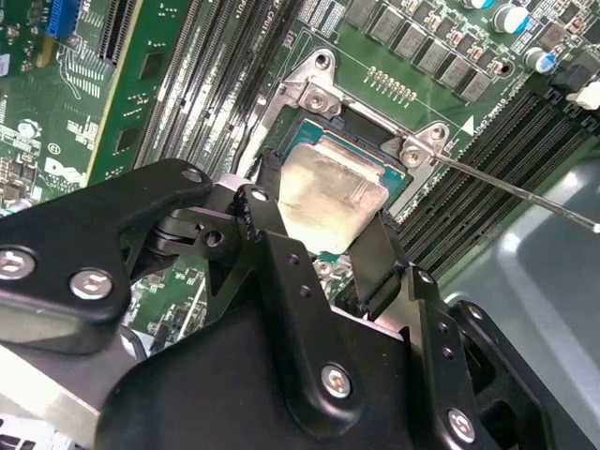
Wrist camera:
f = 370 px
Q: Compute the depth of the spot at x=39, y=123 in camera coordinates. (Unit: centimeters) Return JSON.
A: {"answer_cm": 15.3}
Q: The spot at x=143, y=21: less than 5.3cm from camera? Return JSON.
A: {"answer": false}
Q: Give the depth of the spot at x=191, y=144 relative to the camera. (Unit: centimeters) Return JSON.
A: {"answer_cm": 15.5}
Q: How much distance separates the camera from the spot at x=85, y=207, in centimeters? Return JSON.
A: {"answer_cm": 7.5}
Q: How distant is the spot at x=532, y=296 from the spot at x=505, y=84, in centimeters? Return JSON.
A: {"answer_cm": 8.9}
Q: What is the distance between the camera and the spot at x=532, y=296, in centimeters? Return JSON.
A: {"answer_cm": 15.8}
